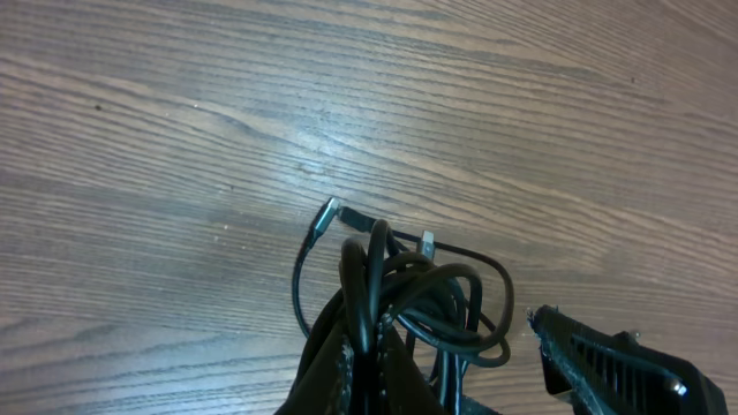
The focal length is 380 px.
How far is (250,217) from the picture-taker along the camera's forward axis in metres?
0.28

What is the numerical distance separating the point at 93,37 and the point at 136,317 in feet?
0.62

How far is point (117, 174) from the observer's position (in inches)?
9.87

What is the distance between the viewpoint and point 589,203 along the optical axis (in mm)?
371

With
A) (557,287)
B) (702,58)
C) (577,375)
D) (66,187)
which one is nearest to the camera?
(577,375)

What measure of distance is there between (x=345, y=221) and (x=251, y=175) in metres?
0.08

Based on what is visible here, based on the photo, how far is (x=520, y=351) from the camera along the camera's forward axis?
360mm

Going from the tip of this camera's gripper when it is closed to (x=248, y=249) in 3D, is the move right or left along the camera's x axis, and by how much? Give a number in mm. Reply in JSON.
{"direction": "left", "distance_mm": 90}

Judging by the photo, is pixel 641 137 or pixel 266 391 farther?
pixel 641 137

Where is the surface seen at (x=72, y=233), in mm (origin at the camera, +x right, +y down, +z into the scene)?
(-198, 17, 246)

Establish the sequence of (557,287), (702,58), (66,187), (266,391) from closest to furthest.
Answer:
(66,187) < (266,391) < (557,287) < (702,58)

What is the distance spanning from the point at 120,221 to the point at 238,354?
0.13 metres

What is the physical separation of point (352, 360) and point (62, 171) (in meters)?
0.26

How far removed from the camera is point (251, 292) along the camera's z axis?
282mm

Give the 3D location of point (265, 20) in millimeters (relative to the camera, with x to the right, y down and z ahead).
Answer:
(-76, -137, 271)

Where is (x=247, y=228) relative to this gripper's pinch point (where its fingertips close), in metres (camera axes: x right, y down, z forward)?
(-0.090, -0.018, 0.182)

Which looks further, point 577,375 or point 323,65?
point 323,65

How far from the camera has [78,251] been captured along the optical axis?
24.8cm

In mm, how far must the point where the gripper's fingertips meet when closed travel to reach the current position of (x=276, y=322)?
214

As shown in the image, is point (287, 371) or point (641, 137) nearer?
point (287, 371)

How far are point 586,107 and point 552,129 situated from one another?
0.149 ft

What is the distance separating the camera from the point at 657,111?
38.8cm

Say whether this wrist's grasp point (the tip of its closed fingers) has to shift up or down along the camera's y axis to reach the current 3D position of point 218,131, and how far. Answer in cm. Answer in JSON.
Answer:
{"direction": "up", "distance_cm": 8.8}

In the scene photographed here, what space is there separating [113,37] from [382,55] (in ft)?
0.61

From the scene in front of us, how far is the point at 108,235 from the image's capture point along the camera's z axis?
252 mm

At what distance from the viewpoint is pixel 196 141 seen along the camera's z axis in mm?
263

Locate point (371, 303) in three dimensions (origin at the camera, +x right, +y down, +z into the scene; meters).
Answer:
(0.000, 0.023, 0.091)
